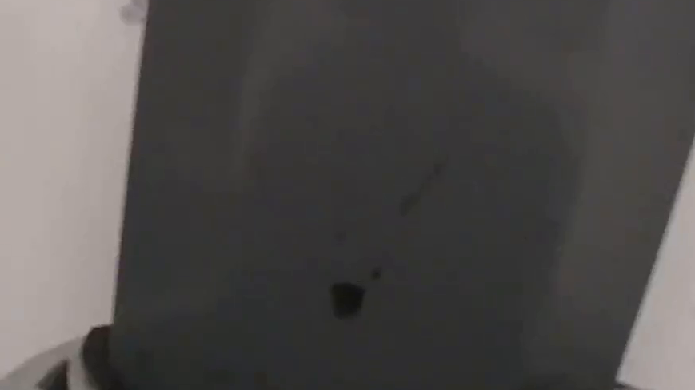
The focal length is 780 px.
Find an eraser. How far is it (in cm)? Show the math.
Location: (425, 167)
Endpoints: (127, 169), (659, 249)
Span in the image = sqrt((659 - 127)**2 + (249 - 169)**2) = 538 px
Actual span ~ 6.4 cm
Depth = focal length * actual span / span in the image = 780 * 6.4 / 538 = 9.3 cm
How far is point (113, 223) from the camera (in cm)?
11.5
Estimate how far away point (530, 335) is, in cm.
9.1
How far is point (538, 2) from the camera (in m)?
0.079
